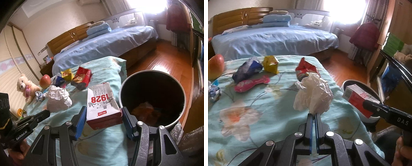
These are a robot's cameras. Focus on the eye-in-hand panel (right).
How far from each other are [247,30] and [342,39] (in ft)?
7.288

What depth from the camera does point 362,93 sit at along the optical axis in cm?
18.5

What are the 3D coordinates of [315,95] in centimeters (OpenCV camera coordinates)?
(0.8, 1.7, 12.7)

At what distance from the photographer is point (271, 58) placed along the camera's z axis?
0.261 m

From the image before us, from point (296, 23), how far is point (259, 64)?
85.58 inches

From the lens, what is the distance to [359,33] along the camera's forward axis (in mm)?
1648

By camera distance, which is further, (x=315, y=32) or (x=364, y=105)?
(x=315, y=32)

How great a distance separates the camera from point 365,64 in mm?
2014

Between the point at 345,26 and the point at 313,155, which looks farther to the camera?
the point at 345,26

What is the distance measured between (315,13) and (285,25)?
27.96 inches

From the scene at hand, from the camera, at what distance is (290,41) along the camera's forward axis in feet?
2.099

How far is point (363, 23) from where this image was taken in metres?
1.506

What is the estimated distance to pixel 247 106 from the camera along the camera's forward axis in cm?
16.7

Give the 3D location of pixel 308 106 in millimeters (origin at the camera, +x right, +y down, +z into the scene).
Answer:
(-3, 32, 127)

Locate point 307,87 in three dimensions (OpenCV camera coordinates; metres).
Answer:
(-0.004, 0.006, 0.136)

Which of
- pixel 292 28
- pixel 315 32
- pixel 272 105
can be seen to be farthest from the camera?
pixel 292 28

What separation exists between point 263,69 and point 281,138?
23.3 cm

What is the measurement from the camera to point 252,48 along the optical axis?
1.347 feet

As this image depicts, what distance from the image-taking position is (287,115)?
6.86 inches

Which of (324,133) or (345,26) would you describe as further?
(345,26)

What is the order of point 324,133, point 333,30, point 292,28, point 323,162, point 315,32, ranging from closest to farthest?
point 324,133
point 323,162
point 315,32
point 292,28
point 333,30

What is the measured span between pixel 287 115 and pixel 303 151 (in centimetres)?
11.9

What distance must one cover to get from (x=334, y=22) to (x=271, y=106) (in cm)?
187.7
